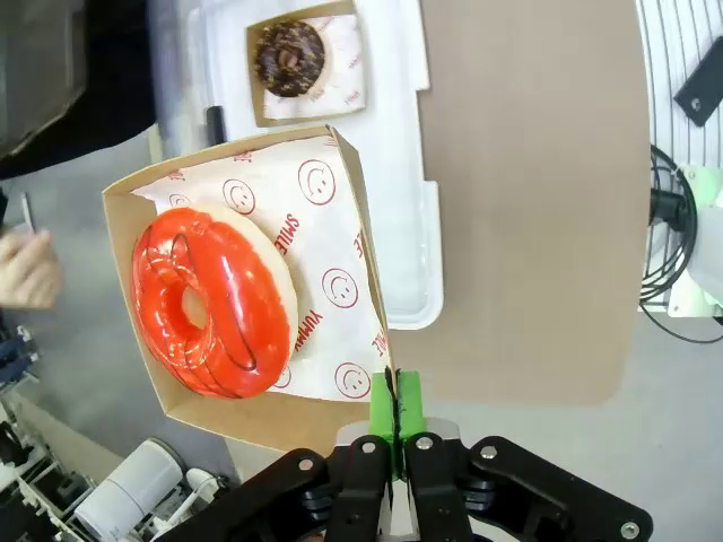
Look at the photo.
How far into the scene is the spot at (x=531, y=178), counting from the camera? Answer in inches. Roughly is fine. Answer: About 16 inches.
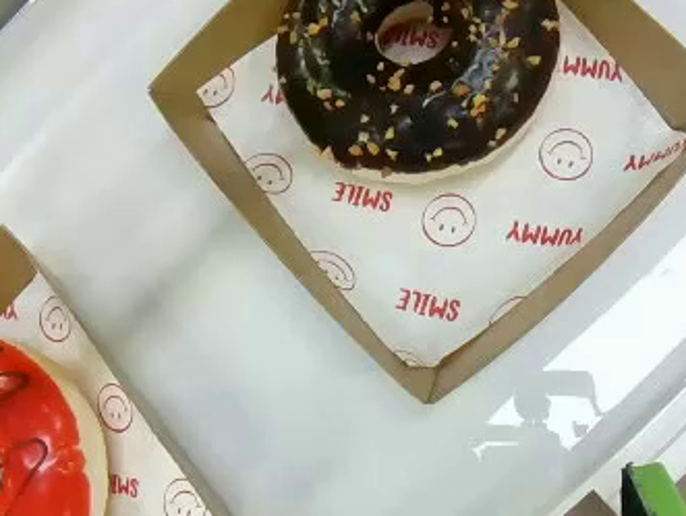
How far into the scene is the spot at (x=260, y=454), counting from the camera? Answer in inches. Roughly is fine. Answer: About 10 inches.
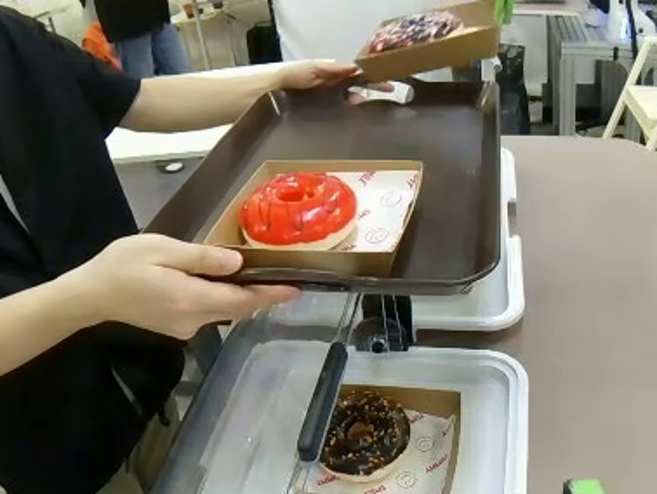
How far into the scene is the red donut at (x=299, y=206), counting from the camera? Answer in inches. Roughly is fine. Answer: About 18 inches.
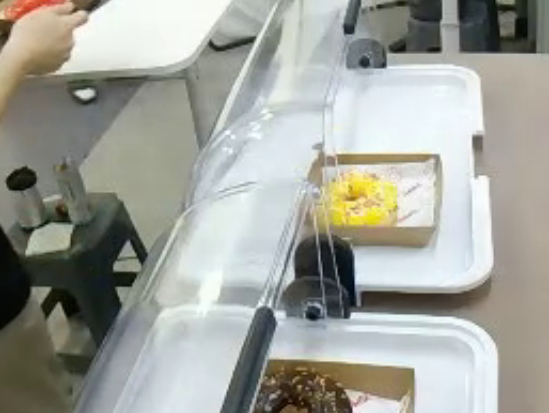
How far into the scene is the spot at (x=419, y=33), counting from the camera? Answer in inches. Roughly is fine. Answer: About 102 inches.
